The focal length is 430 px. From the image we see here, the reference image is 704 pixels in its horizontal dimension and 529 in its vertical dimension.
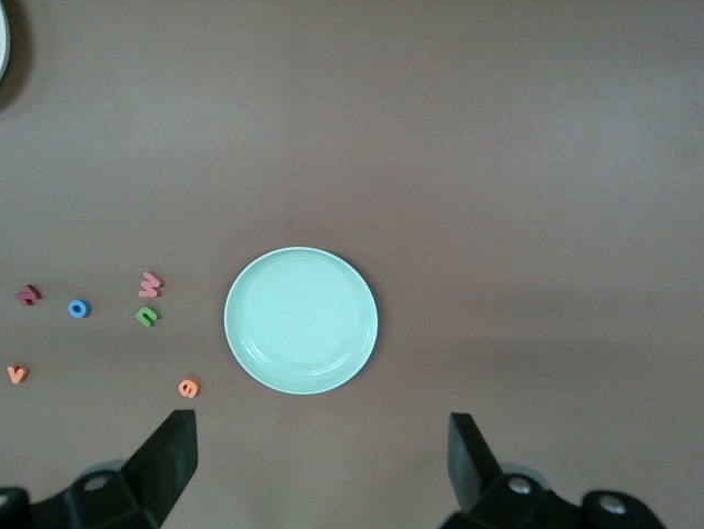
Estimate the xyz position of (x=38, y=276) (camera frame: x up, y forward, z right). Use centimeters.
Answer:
(-1.6, 58.7, -43.1)

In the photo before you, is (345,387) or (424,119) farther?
(345,387)

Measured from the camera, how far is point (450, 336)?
57.6cm

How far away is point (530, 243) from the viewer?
1.804 ft

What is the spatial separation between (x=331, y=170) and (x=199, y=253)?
207mm

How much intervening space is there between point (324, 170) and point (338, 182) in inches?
0.89

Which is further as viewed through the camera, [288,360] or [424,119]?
[288,360]

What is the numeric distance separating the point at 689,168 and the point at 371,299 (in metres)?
0.426

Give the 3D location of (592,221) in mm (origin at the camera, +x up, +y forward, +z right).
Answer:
(54, 542, 306)

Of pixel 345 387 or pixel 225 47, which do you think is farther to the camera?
pixel 345 387

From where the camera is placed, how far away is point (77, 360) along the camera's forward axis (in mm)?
607

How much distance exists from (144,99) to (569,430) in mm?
717

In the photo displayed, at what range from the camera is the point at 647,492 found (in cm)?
60.3

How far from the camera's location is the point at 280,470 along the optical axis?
62.4 cm

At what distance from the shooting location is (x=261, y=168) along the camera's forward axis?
0.548 m

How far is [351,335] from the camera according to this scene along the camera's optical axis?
0.574m

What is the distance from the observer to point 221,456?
2.046 ft

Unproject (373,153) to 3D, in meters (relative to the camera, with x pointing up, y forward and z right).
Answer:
(0.138, 0.539, 0.027)

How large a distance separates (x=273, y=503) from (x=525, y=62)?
2.271ft

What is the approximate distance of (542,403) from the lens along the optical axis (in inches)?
23.12

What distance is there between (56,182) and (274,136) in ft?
0.979
